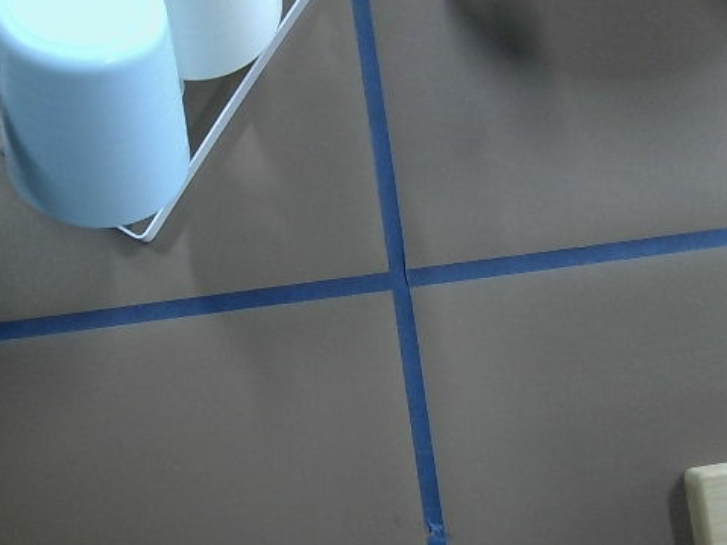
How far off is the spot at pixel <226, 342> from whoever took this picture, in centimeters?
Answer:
approximately 37.1 centimeters
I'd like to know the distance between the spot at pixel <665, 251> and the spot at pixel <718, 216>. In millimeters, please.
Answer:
approximately 35 millimeters
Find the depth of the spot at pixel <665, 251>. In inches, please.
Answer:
approximately 15.3 inches
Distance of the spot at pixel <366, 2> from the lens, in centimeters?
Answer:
approximately 39.7 centimeters
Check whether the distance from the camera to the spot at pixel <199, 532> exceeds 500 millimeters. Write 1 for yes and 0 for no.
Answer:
0
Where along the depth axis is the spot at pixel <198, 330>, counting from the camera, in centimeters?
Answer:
approximately 37.1 centimeters
